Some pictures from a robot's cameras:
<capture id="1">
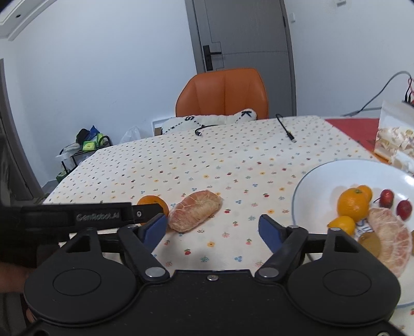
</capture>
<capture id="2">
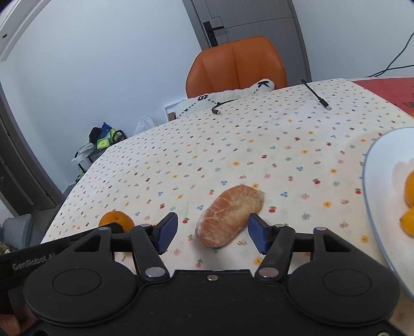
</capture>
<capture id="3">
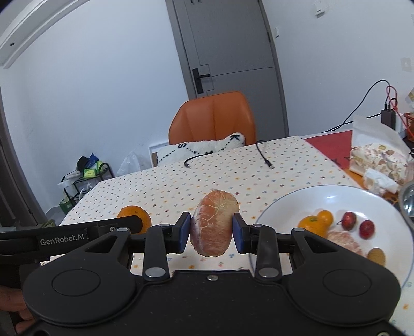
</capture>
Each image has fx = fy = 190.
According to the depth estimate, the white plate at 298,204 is 25 cm from the camera.
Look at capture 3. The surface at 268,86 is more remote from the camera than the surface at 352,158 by 132 cm.
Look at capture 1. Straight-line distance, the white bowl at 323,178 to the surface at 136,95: 177 cm.
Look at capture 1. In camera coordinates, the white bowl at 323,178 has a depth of 21 cm.
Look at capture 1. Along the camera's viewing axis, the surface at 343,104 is 93 cm out.
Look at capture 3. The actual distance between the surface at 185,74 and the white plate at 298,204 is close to 162 cm.
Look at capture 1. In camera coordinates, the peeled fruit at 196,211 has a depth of 22 cm.
